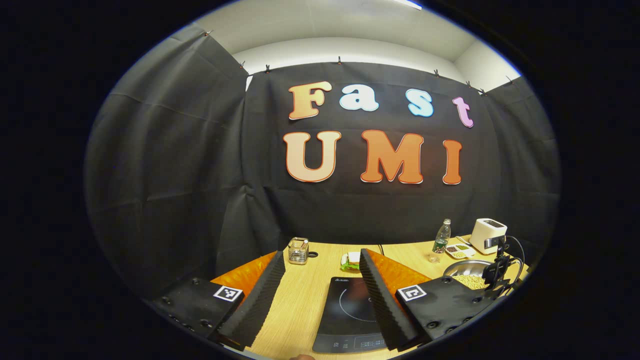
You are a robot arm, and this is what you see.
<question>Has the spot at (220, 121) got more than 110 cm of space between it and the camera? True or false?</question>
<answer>false</answer>
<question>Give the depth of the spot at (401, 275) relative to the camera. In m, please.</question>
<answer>It's roughly 0.083 m from the lens.</answer>
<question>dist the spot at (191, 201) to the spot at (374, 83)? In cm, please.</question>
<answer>My estimate is 127.4 cm.</answer>
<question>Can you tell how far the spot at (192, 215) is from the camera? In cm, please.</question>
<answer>Depth: 52.0 cm.</answer>
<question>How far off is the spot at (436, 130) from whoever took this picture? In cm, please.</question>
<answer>About 75.7 cm.</answer>
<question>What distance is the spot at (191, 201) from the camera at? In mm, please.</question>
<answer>The camera is 522 mm from the spot at (191, 201).</answer>
